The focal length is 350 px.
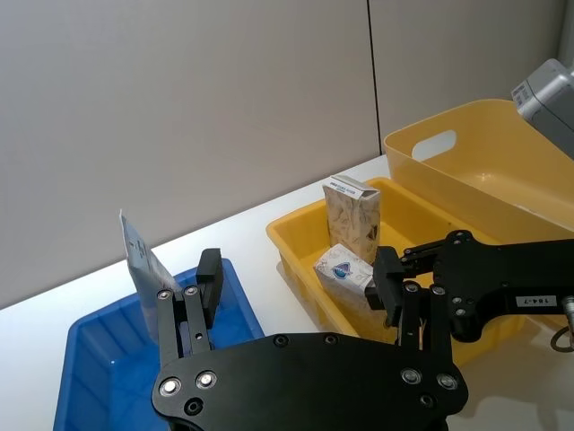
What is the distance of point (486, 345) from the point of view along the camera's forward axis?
0.277 meters

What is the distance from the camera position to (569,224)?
0.388 meters

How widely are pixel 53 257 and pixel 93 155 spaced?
0.500ft

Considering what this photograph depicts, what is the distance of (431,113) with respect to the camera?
0.643 meters

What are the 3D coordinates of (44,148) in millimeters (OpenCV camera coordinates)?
(-275, -77, 397)

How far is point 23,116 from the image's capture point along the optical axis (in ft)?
1.230

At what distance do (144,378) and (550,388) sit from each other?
0.322m

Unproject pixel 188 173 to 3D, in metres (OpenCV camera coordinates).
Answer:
(-0.135, -0.059, 0.488)

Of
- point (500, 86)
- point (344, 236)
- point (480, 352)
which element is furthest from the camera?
point (500, 86)

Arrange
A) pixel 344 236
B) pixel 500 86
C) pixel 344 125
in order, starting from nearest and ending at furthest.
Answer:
pixel 344 236 → pixel 344 125 → pixel 500 86

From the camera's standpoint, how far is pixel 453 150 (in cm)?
47.4

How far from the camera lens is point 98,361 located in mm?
310

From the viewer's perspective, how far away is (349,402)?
0.103m

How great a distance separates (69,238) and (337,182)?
357 mm

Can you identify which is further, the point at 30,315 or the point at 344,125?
the point at 344,125

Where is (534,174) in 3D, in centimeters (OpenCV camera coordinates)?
(31.0, -5.2, 43.6)

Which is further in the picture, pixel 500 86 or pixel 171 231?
pixel 500 86

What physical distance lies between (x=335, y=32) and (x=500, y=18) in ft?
1.146

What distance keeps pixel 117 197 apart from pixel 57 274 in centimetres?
13.6

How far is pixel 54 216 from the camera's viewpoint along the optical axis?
438mm

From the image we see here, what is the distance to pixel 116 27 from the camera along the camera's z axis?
37.5 cm

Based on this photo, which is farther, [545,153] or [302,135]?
[302,135]

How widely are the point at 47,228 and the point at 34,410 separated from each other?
216mm
